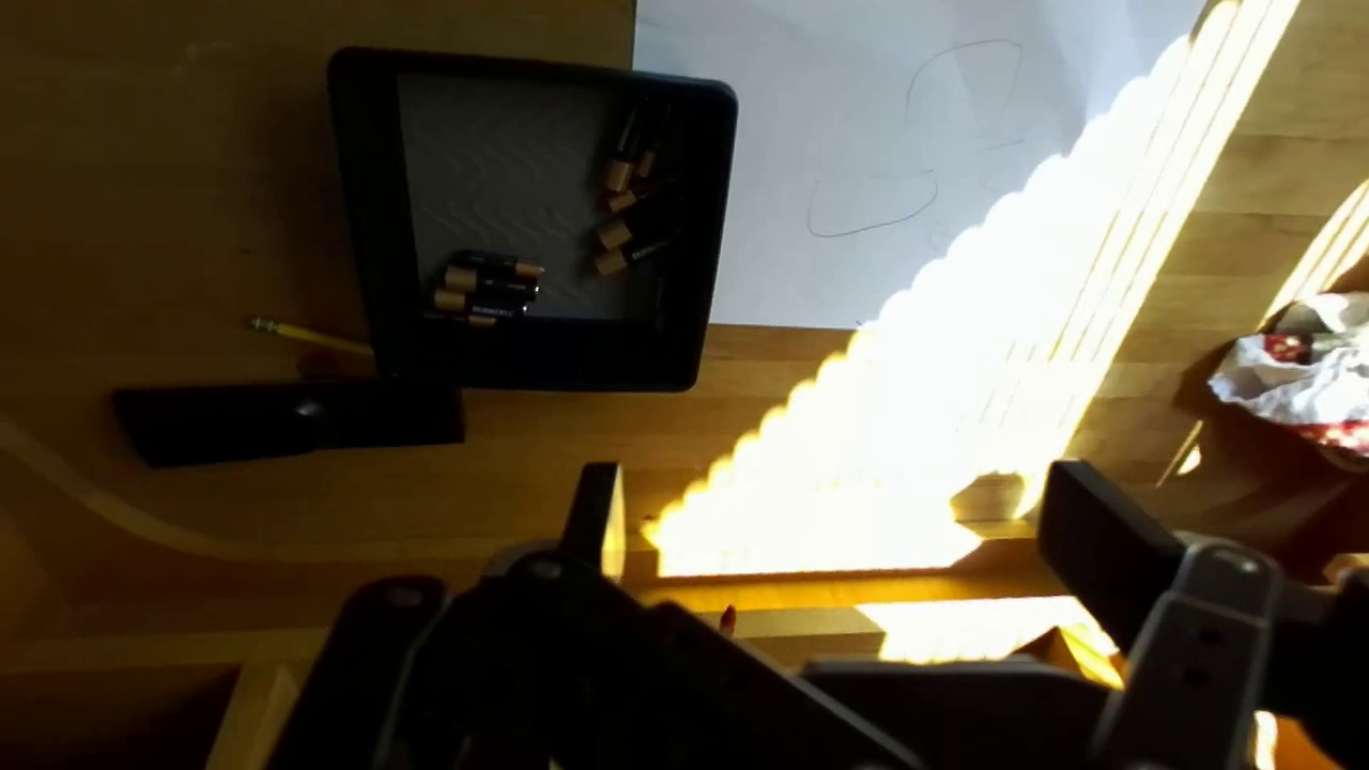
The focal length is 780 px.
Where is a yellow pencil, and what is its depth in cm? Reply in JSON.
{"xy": [306, 335], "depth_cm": 44.3}
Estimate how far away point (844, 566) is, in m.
0.620
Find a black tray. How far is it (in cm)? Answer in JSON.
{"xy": [502, 160], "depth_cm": 38.9}
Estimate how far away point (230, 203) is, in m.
0.394
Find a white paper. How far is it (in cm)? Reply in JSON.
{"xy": [770, 213], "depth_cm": 43.0}
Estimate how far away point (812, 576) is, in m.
0.616
